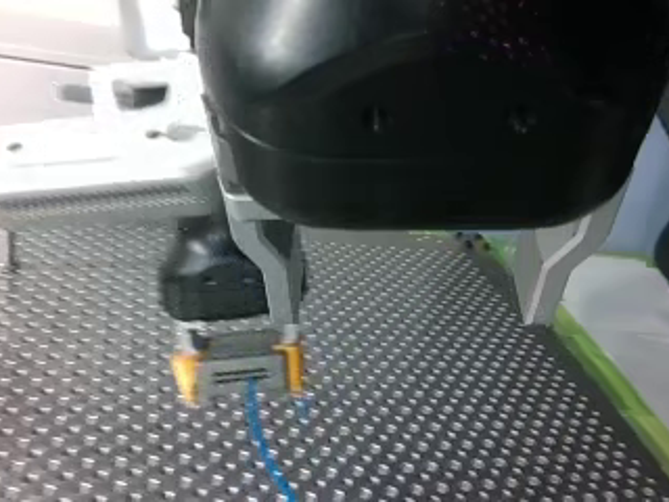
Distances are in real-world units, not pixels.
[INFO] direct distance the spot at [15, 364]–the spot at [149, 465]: 13.6 cm
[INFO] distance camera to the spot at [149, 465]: 42.7 cm
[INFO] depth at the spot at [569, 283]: 83.2 cm
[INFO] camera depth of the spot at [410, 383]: 55.8 cm
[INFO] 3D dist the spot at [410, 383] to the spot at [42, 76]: 83.7 cm
